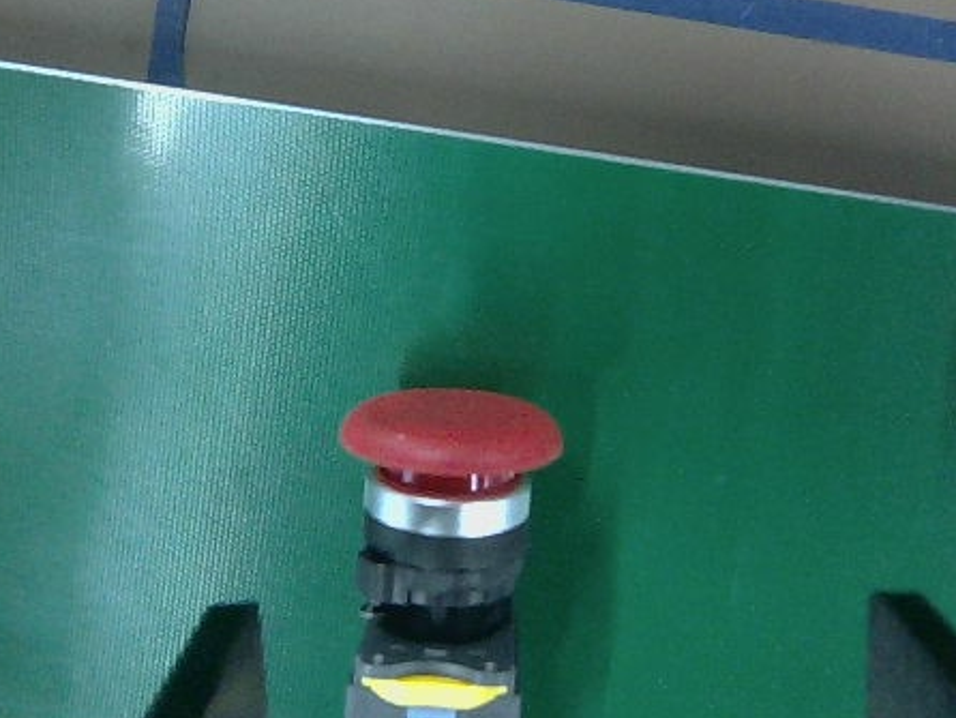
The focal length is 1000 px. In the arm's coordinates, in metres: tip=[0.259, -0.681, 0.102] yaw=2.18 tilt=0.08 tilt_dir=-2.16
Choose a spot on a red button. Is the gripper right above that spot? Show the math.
Red button: at (434, 431)
Spot straight below the gripper: (551, 543)
Error right in the image ≈ -0.021 m
Error up in the image ≈ 0.028 m
Image right, in the arm's axes = (cos(yaw), sin(yaw)) = (cos(2.18), sin(2.18)) = (-0.572, 0.820)
Image up, in the arm's axes = (-sin(yaw), cos(yaw)) = (-0.820, -0.572)
Move = error right · image right + error up · image up = -0.021 · (-0.572, 0.820) + 0.028 · (-0.820, -0.572) = (-0.011, -0.033) m
Goal = tip + move = (0.259, -0.681) + (-0.011, -0.033) = (0.248, -0.714) m
Length of the move = √((-0.011)² + (-0.033)²) = 0.035 m
Lined up (within 0.02 m)? 0.035 ≥ 0.02, so no
